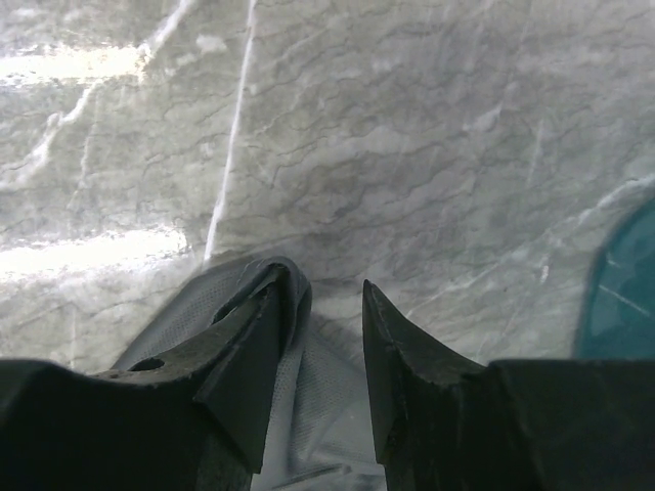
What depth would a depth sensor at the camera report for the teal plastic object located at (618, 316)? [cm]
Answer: 21.7 centimetres
